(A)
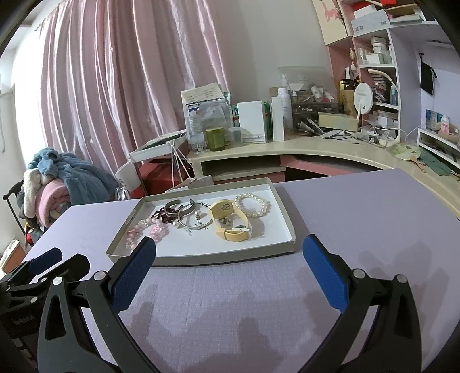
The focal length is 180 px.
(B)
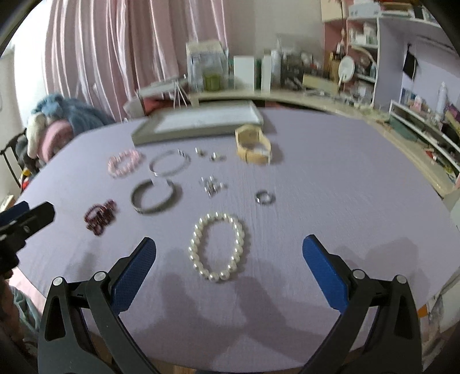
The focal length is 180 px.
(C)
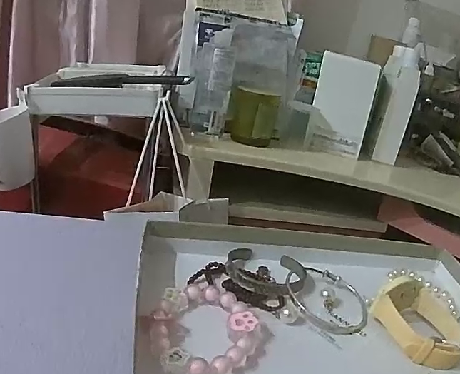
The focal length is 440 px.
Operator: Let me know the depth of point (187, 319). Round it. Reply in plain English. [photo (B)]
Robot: 4 inches or so.
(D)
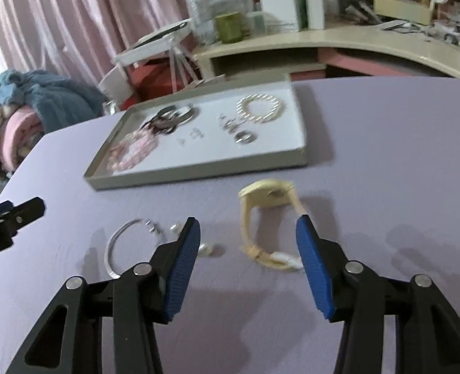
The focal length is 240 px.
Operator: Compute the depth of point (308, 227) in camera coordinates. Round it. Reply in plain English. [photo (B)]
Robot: Somewhere near 7 inches.
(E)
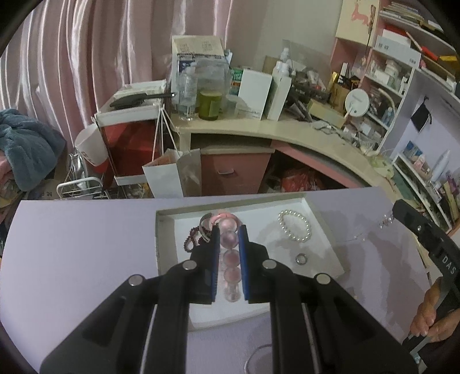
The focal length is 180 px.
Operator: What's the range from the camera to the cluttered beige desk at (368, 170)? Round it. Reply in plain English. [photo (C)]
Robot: Roughly 30 inches from the viewpoint.
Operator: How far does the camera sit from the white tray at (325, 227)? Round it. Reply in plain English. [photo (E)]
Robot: I'd estimate 12 inches.
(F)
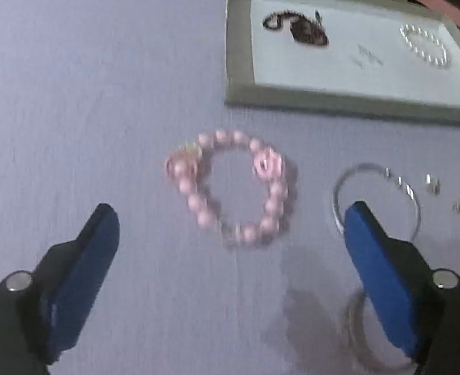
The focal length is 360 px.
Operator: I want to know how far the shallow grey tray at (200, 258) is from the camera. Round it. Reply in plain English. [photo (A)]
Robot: The shallow grey tray at (200, 258) sits about 9 inches away.
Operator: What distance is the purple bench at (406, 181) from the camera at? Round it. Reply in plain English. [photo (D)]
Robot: Looks like 8 inches.
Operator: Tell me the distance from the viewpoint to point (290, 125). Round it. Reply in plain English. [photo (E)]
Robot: Point (290, 125) sits about 27 inches away.
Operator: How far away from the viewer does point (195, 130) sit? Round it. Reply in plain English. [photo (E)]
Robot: Its depth is about 21 inches.
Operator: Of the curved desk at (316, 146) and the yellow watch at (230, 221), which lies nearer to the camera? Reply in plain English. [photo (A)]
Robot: It looks like the yellow watch is nearer.
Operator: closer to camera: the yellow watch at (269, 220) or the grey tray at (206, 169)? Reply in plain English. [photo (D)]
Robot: It looks like the yellow watch is nearer.
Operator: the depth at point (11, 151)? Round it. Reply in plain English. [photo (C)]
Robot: It's about 23 inches away.
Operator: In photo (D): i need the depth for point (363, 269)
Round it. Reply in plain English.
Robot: I'd estimate 3 inches.
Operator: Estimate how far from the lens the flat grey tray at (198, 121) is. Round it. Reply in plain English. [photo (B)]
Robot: Roughly 17 inches.
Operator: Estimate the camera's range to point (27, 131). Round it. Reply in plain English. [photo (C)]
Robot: Looks like 23 inches.
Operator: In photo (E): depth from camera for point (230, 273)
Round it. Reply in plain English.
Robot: Roughly 5 inches.
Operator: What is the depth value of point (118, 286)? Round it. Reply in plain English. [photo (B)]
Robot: Around 2 inches.
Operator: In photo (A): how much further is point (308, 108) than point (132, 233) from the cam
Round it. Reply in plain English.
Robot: 21 inches farther.
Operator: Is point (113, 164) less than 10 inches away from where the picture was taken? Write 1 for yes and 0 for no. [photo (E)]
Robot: 0
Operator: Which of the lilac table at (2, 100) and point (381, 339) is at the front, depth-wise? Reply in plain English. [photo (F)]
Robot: Point (381, 339) is nearer the lens.
